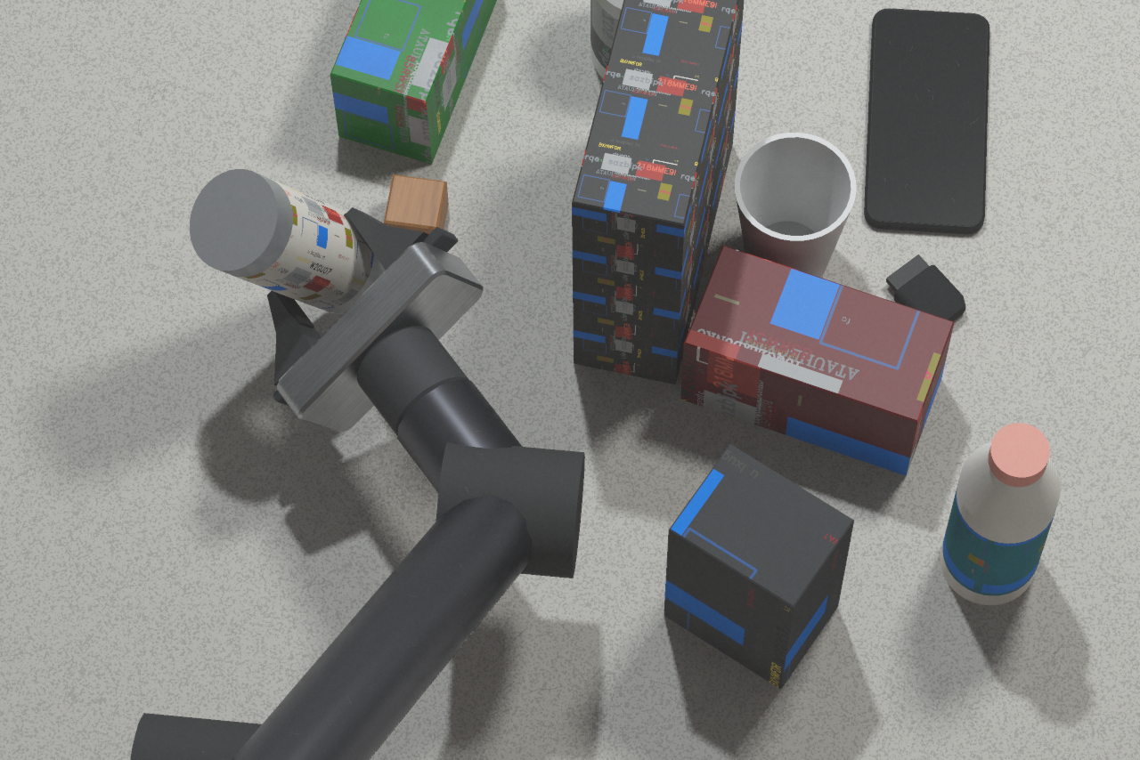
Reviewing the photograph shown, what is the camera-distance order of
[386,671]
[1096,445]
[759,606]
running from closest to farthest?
[386,671], [759,606], [1096,445]

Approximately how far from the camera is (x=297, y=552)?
1.921m

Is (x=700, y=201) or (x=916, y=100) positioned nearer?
(x=700, y=201)

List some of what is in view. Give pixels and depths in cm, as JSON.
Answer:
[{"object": "box", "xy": [653, 182], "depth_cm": 178.5}, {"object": "plug", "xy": [926, 289], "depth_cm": 196.8}]

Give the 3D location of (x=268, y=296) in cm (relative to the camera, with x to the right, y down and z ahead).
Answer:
(-16.3, -4.5, 189.3)

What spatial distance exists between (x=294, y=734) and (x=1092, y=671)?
48.7 centimetres

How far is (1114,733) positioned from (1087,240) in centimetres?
29.4

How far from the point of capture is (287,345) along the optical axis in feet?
6.155

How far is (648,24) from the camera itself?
5.979 feet

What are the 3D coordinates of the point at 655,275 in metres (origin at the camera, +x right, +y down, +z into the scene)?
(0.045, -0.055, 1.837)

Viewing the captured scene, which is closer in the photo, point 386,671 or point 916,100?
point 386,671

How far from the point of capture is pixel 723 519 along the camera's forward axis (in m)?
1.788

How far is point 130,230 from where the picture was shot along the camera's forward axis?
200.0 centimetres

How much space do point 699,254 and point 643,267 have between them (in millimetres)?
108

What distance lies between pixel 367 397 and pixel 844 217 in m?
0.277

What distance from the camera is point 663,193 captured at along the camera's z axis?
5.848ft

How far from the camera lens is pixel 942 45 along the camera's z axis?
2.037m

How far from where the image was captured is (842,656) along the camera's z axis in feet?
6.215
